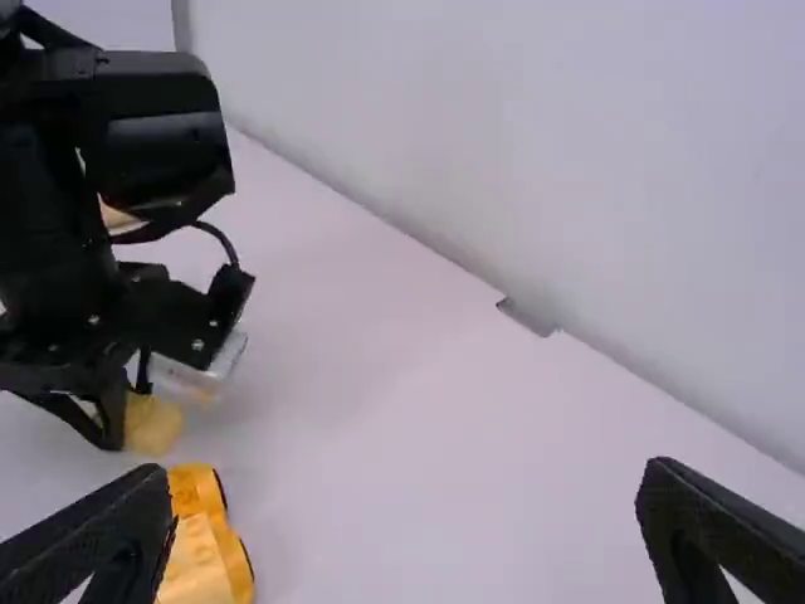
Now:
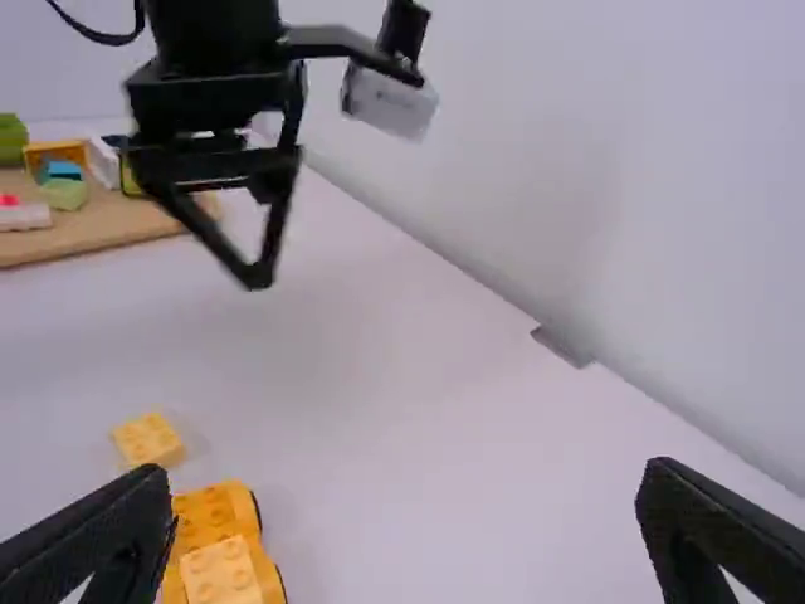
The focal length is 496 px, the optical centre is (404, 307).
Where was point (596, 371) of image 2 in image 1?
[565, 341]
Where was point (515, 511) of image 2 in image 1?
[479, 476]
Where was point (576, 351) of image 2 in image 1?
[540, 320]
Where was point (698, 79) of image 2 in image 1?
[645, 45]
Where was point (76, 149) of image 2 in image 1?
hidden
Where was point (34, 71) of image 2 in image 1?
out of view
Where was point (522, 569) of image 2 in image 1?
[487, 530]
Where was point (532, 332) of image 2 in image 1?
[497, 304]
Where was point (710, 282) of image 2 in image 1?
[663, 246]
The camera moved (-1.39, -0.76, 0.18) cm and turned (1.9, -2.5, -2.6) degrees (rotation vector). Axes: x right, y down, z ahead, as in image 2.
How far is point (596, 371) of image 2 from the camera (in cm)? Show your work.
Same point in image 1: (565, 341)
Lens distortion: small
With the camera's turn undone = (565, 341) rotated by (-1.9, 2.5, 2.6) degrees = (588, 366)
Shift in x = 588 - 596 = -8 px, too small to triangulate
Depth by eye ≈ 49.1 cm
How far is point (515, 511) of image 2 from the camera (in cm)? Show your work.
Same point in image 1: (479, 476)
Lens distortion: small
With the camera's turn undone = (479, 476) rotated by (-1.9, 2.5, 2.6) degrees = (494, 500)
Shift in x = 494 - 515 = -21 px
Pixels from centre = 494 - 404 = 90 px
Depth = (focal length * move right - pixels from centre * move ahead) / shift = (496 * (-1.39) - 90 * 0.18) / (-21) = (-689.44 - 16.2) / (-21) = -705.64 / (-21) = 33.6 cm
